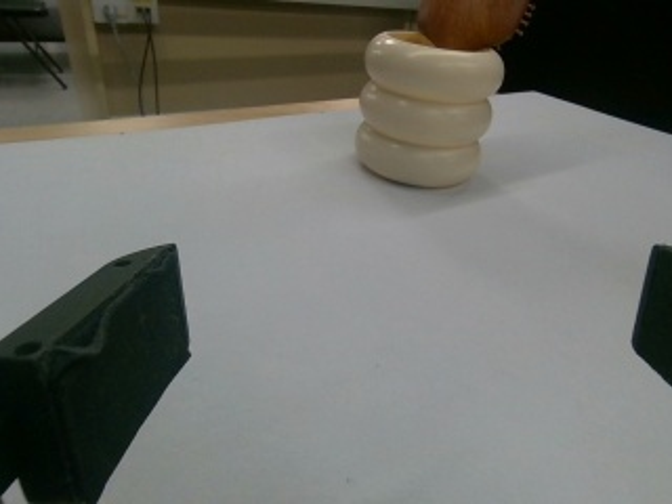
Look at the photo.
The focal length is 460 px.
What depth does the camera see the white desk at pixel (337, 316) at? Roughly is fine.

0.22 m

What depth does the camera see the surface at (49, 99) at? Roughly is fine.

2.63 m

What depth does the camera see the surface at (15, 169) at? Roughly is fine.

0.32 m

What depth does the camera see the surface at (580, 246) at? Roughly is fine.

0.30 m

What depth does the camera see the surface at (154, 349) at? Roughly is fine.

0.08 m

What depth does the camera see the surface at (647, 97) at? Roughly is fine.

0.72 m

